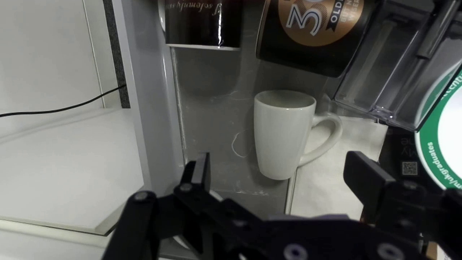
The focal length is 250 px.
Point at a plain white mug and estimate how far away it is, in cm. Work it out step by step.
Pixel: (286, 118)
Opposite edges: (254, 134), (341, 134)
Span in pixels = 341 - 254 = 87 px
Physical span ≈ 10.2 cm
Distance = focal length × physical span / span in pixels = 250 × 10.2 / 87 = 29.3 cm
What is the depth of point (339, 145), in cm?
30.9
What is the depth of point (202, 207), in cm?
9.8
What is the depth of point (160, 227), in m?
0.11
